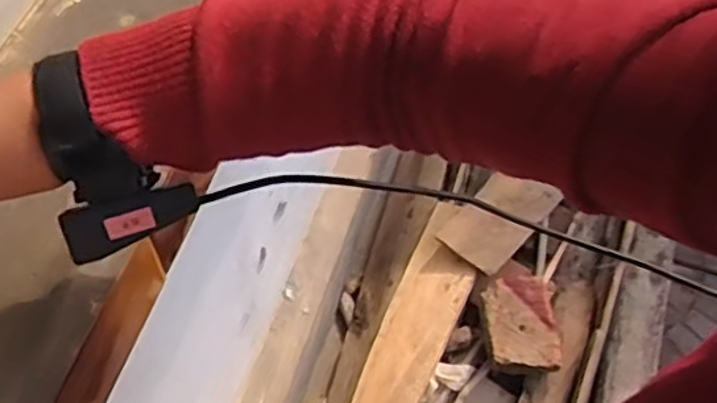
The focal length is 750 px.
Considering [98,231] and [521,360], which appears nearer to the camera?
[98,231]

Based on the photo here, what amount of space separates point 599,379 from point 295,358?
1.668ft

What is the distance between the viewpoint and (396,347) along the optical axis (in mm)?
1268

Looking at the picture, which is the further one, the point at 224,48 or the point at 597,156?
the point at 224,48

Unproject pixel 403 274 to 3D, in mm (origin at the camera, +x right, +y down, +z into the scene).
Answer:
(82, 132, 1351)

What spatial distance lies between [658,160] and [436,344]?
1.00 metres

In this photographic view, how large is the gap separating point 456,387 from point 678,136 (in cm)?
103.6

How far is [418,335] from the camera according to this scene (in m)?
1.27

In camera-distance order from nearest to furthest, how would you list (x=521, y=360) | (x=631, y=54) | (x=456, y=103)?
(x=631, y=54) < (x=456, y=103) < (x=521, y=360)

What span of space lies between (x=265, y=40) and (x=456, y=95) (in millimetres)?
92

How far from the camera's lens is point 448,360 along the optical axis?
4.128ft

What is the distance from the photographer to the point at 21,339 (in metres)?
0.42

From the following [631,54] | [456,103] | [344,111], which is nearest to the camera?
[631,54]

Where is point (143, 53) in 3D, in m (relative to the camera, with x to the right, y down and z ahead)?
(-0.102, -0.070, 0.354)

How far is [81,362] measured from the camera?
43.6 cm

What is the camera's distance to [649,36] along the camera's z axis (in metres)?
0.27

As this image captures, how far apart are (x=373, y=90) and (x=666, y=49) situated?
130 millimetres

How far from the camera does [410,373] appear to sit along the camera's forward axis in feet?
4.00

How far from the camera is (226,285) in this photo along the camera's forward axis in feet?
3.15

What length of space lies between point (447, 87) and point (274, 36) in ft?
0.27

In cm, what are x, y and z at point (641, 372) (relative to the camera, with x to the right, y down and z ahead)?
(46.6, 28.1, 123.4)

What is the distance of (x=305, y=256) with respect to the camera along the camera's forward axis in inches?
49.12

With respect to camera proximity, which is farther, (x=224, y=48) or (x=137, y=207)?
(x=137, y=207)
